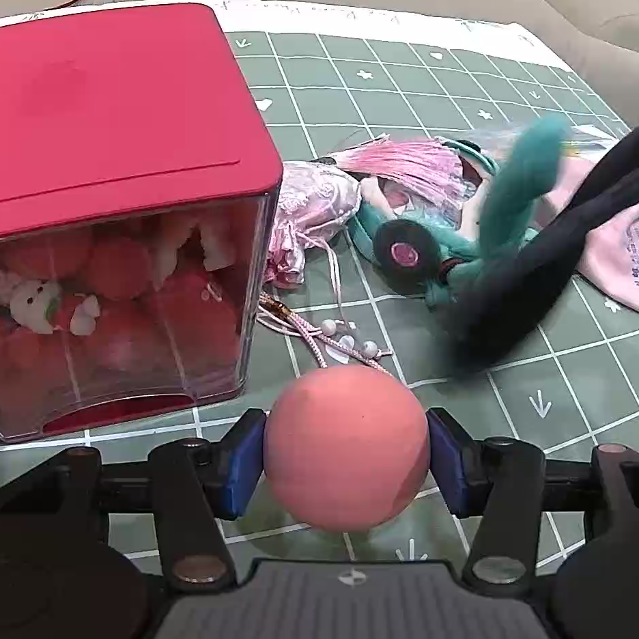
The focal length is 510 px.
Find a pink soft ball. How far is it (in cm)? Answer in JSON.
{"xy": [347, 433], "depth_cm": 11.6}
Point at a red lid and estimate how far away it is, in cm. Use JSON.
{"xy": [32, 125], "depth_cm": 11.0}
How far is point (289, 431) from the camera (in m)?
0.12
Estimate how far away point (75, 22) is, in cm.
14.4
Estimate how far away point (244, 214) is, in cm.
12.8
